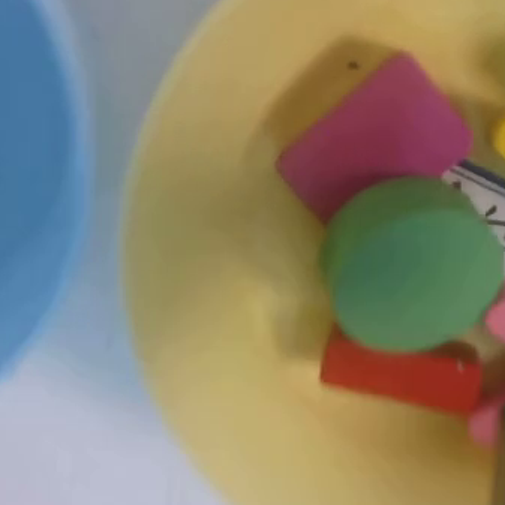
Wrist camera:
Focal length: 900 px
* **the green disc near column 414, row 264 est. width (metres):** 0.031
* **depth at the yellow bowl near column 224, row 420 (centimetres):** 16.7
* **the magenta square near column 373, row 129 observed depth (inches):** 6.6
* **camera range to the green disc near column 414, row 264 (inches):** 6.4
